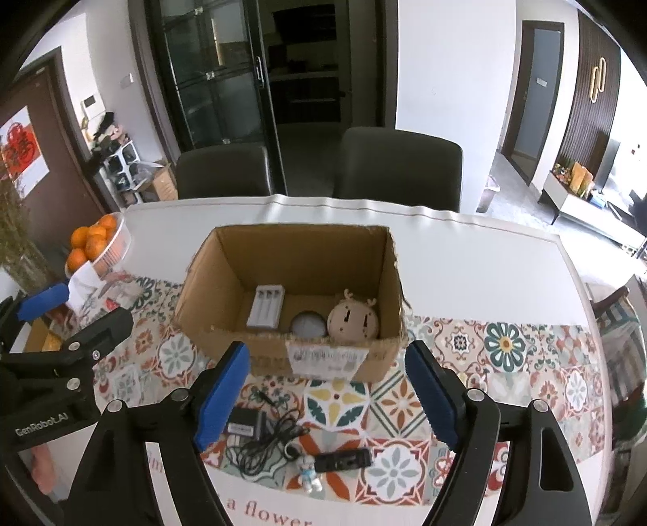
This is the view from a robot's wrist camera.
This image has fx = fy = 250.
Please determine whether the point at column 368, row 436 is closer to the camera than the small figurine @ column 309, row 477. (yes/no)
No.

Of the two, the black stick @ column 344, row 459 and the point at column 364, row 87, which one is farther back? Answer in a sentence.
I think the point at column 364, row 87.

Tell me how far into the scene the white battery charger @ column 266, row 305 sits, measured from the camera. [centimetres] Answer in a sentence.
The white battery charger @ column 266, row 305 sits about 38.2 cm away.

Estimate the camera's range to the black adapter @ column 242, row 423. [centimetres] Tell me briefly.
About 26.7 cm from the camera.

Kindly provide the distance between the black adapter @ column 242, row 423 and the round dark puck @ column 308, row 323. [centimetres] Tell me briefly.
About 16.5 cm.

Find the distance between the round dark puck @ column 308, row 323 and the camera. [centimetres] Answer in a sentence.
It's 34.2 cm away.

